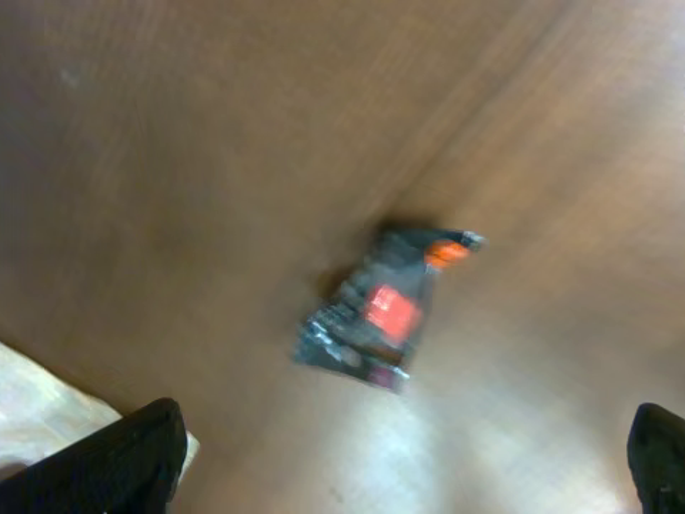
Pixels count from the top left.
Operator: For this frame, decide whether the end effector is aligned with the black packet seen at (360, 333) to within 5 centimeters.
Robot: No
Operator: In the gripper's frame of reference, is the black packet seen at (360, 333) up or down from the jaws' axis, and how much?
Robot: 10.1 centimeters down
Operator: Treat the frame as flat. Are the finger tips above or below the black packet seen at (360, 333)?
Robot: Below
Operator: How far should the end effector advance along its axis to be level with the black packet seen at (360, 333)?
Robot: 18.3 centimeters
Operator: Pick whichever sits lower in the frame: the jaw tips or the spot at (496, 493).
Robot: The spot at (496, 493)
